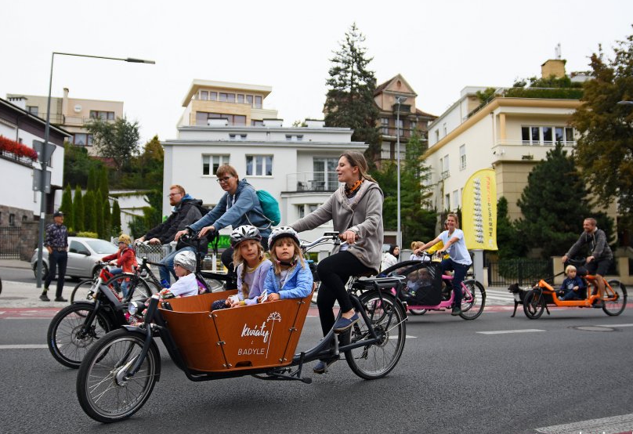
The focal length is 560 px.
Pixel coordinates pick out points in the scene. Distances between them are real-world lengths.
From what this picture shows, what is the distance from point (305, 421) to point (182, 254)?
2263 mm

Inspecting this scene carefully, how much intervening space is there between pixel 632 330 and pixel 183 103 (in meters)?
69.1

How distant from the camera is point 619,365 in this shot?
6.46 meters

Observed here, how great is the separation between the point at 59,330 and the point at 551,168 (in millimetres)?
30435

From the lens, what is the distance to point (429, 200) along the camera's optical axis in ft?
171

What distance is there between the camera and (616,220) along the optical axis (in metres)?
35.9

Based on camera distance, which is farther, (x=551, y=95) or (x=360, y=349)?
(x=551, y=95)

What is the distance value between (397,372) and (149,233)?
161 inches

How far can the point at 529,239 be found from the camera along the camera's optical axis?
3182 centimetres

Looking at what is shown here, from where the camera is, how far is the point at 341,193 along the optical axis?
547cm

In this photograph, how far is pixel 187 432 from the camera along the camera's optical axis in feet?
12.5

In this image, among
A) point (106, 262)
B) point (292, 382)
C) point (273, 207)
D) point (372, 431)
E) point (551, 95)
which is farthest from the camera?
point (551, 95)

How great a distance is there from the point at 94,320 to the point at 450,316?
27.6 ft

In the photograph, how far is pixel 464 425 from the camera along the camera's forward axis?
13.3 feet

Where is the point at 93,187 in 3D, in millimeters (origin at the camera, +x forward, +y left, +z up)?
(47268, 18919, 2493)

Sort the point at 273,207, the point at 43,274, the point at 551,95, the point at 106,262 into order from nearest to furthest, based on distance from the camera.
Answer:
the point at 273,207 → the point at 106,262 → the point at 43,274 → the point at 551,95

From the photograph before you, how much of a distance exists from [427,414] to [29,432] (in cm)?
284

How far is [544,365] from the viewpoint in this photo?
6.37 meters

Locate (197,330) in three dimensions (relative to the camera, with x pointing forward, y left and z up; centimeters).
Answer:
(398, 84, -81)

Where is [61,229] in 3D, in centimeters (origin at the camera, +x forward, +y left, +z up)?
(1236, 567, -27)

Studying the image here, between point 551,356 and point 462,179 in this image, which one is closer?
point 551,356

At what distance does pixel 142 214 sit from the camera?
49751 millimetres
